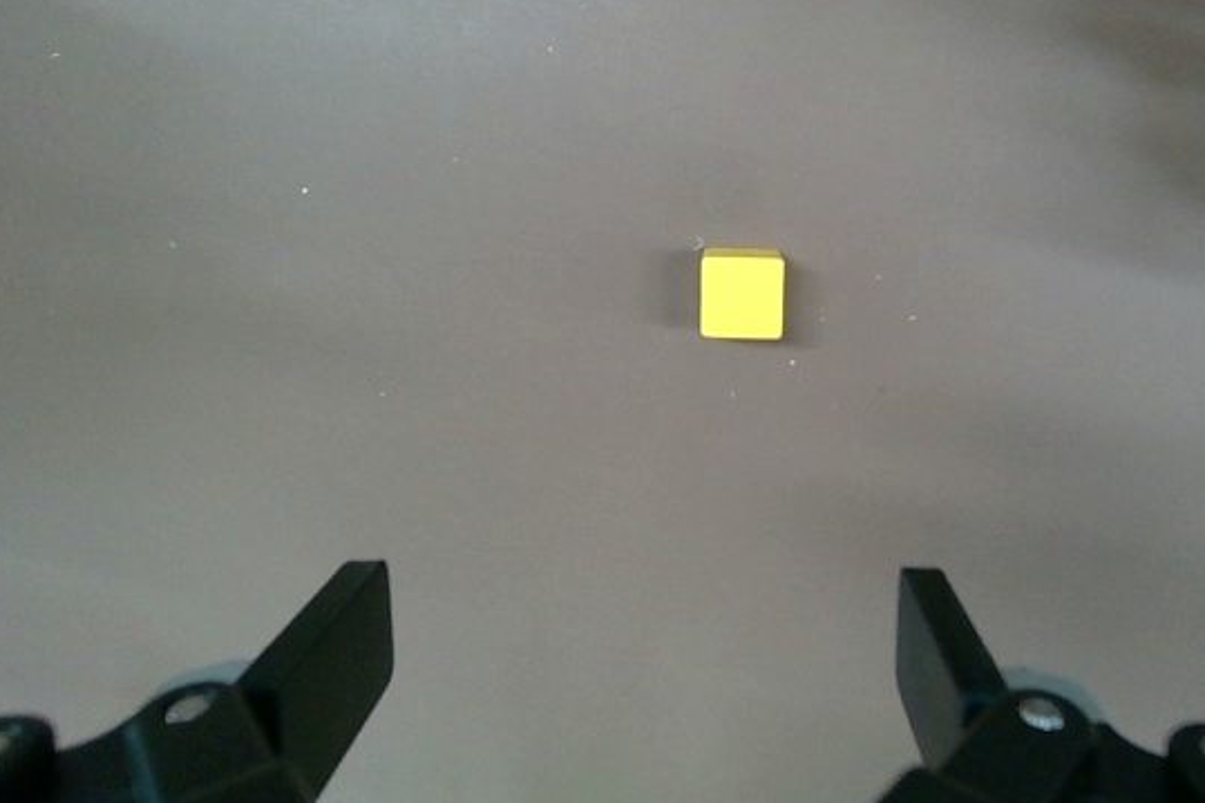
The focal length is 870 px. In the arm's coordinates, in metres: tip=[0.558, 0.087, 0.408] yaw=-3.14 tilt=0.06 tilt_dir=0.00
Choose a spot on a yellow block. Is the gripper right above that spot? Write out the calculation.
Yellow block: pixel (741, 280)
Going straight down, the gripper lands at: (724, 303)
Error right in the image ≈ 0.010 m
Error up in the image ≈ 0.014 m
Image right, in the arm's axes = (cos(yaw), sin(yaw)) = (cos(-3.14), sin(-3.14)) = (-1.000, -0.002)
Image up, in the arm's axes = (-sin(yaw), cos(yaw)) = (0.002, -1.000)
Move = error right × image right + error up × image up = 0.010 × (-1.000, -0.002) + 0.014 × (0.002, -1.000) = (-0.010, -0.014) m
New position = tip + move = (0.558, 0.087) + (-0.010, -0.014) = (0.548, 0.073) m
Length of the move = √((-0.010)² + (-0.014)²) = 0.017 m
Lined up (within 0.02 m)? 0.017 < 0.02, so yes
